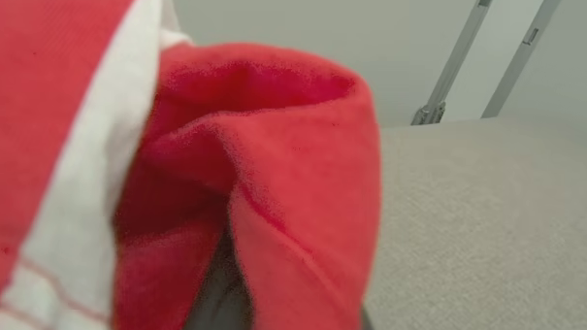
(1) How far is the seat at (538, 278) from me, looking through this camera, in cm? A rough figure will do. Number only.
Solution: 39
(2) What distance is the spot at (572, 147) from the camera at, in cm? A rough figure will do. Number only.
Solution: 72
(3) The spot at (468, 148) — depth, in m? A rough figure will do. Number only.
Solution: 0.59
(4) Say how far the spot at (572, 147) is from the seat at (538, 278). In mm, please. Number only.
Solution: 413
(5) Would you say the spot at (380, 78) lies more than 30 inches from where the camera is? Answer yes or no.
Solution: Yes.
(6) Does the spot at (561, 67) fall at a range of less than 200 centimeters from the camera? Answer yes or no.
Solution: Yes.
